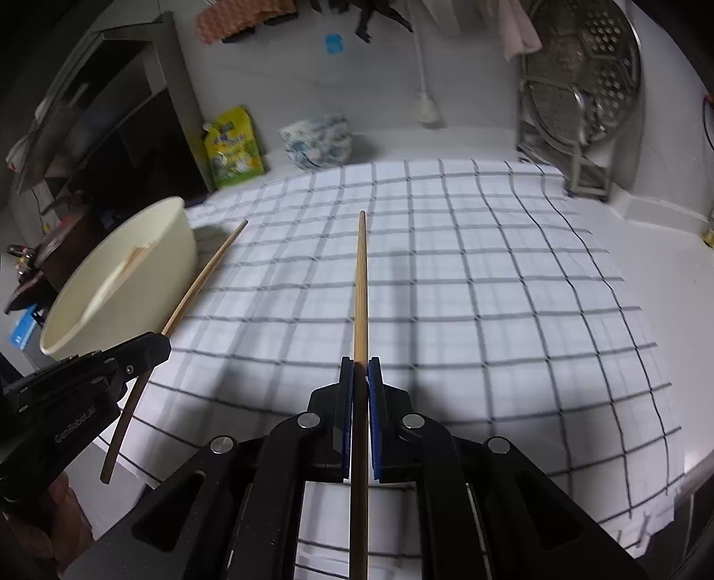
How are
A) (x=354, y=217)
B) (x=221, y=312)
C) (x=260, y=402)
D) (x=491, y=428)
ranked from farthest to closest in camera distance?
(x=354, y=217)
(x=221, y=312)
(x=260, y=402)
(x=491, y=428)

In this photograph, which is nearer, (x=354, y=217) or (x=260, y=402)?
(x=260, y=402)

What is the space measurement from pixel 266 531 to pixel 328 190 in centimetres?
39.1

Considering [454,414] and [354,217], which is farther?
[354,217]

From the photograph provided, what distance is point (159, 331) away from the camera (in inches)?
9.31

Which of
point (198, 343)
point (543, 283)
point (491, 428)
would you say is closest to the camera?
point (491, 428)

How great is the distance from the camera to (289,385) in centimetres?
17.7

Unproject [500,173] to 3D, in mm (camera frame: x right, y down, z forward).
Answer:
(188, -173, 298)

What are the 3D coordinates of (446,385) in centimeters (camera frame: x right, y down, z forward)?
(5.4, 5.0, 15.7)

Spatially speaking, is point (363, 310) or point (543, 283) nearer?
point (363, 310)

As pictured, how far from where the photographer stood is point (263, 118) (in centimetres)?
45.7

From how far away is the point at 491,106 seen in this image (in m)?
0.383

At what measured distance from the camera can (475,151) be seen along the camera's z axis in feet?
1.438

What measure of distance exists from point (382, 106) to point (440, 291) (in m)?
0.428

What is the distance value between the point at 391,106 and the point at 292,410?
52.8cm

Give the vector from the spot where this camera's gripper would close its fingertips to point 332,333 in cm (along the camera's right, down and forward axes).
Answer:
(-2.0, -1.5, 7.2)

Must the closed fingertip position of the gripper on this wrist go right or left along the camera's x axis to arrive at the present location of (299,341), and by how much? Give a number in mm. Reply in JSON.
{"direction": "left", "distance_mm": 45}

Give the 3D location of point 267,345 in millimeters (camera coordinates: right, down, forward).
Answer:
(-71, 32, 204)

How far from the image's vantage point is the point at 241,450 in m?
0.066

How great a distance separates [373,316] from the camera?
205 millimetres

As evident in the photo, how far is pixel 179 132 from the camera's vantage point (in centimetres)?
40.0

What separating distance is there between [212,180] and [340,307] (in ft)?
1.743

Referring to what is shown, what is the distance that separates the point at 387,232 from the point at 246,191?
29.2 centimetres

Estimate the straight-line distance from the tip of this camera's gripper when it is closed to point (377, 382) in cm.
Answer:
2.9

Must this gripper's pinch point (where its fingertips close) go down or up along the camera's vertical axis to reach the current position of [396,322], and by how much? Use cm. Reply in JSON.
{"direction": "up", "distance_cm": 2.3}

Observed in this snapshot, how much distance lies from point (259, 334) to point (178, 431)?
106mm

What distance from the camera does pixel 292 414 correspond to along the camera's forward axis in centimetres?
16.2
